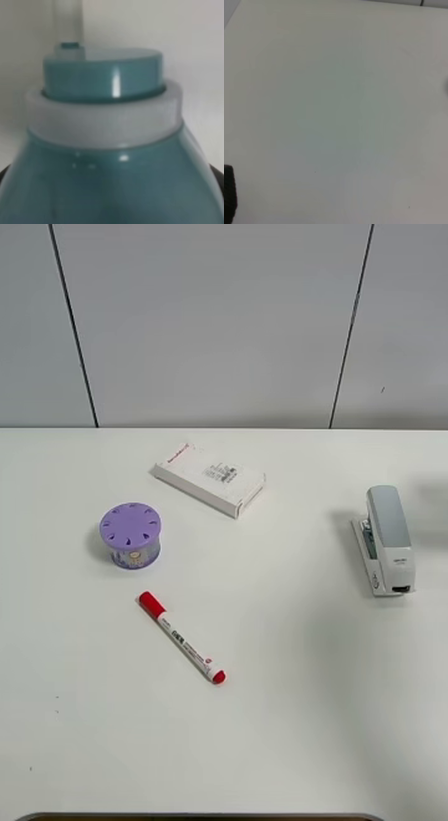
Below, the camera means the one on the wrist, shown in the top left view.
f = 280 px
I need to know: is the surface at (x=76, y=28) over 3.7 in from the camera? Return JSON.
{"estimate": true}

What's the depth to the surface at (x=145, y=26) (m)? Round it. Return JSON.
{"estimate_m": 0.17}

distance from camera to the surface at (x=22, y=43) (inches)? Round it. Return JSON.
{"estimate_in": 7}

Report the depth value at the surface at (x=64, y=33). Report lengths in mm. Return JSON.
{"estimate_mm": 171}

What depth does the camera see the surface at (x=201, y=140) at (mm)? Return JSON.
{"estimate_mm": 189}

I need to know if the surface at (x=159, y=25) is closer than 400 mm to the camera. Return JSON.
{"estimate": true}

